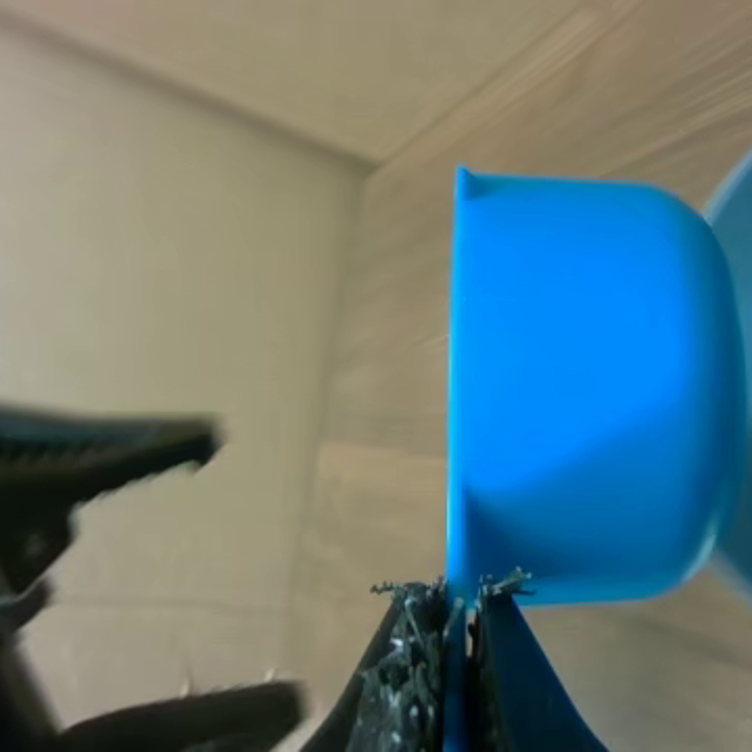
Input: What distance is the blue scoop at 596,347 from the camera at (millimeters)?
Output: ~94 millimeters
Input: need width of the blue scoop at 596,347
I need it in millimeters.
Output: ~42 millimeters
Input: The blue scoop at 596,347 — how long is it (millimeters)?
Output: ~65 millimeters
